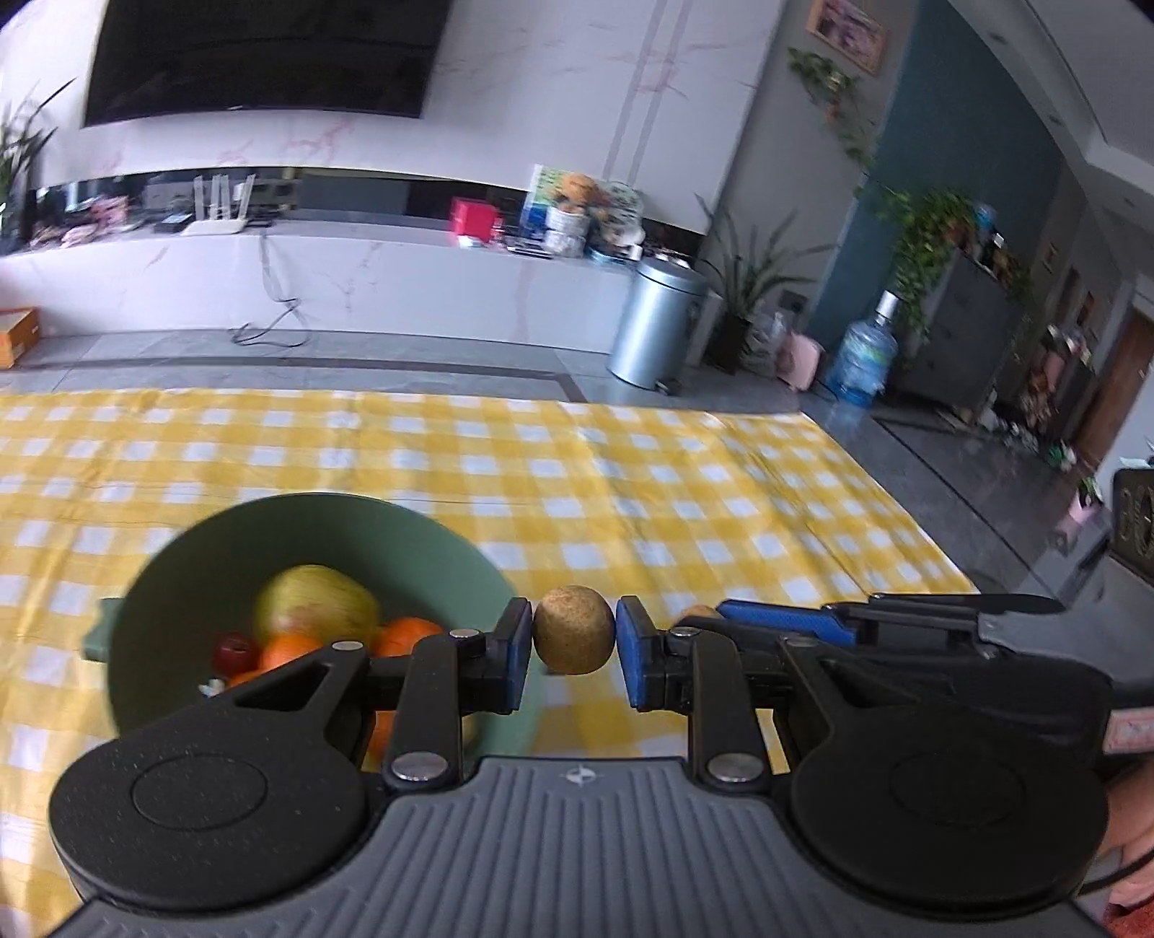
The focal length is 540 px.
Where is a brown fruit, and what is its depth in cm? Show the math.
Pixel: (574, 630)
Edge pixels: (573, 585), (573, 675)
Size in the image = 675 - 585 = 90 px
True size ≈ 2.6 cm
Distance from the camera = focal length * true size / size in the image = 540 * 2.6 / 90 = 15.6 cm
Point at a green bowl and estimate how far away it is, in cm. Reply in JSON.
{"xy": [304, 527], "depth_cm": 26.8}
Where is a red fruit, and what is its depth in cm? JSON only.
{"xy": [235, 654], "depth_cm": 22.4}
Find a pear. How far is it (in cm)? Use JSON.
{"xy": [314, 603], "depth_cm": 23.8}
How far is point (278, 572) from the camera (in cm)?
26.4
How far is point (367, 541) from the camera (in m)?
0.282
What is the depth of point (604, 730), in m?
0.292
